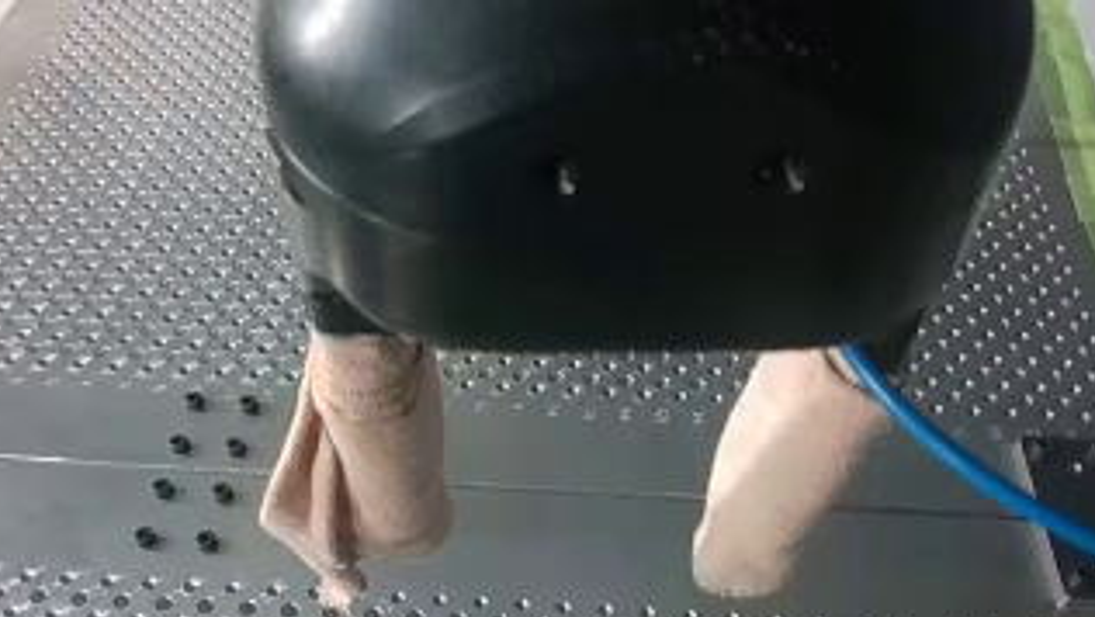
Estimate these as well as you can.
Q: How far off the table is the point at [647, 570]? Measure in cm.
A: 0.0 centimeters.
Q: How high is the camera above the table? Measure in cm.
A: 43.7 centimeters.
